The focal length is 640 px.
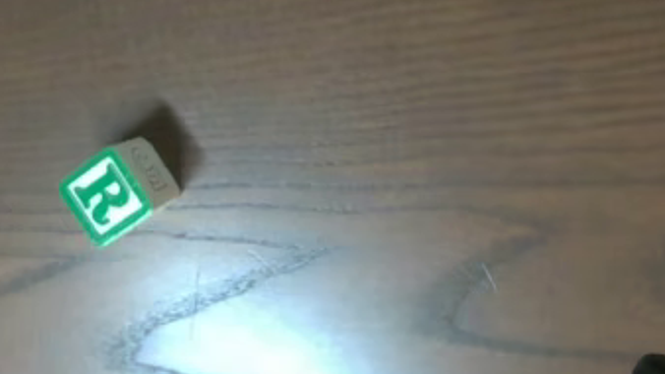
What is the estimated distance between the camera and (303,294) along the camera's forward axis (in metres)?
0.27

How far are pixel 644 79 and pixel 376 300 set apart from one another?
13.1 cm

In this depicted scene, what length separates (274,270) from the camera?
10.47 inches

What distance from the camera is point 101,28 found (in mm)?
256

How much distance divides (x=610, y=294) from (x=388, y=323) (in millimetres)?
86

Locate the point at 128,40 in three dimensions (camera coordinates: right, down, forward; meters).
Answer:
(-0.083, -0.060, 0.256)

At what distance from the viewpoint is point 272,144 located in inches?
10.09

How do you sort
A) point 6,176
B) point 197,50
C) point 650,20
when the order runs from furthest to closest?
point 6,176
point 197,50
point 650,20

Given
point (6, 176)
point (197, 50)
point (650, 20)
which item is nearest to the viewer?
point (650, 20)

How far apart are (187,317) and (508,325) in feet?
0.44

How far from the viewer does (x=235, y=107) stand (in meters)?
0.26

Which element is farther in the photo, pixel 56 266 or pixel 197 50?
pixel 56 266

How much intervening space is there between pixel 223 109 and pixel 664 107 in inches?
6.52

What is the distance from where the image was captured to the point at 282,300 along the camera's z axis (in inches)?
10.55

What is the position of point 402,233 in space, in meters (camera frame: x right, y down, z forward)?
(0.027, 0.018, 0.256)

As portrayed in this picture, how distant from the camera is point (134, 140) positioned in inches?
9.91

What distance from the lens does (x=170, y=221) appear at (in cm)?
26.8

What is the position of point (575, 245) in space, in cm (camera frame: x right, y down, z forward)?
(9.3, 2.2, 24.9)

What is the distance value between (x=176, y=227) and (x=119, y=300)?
4.4 cm

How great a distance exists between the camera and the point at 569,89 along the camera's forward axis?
0.24m

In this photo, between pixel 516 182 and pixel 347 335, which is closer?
pixel 516 182
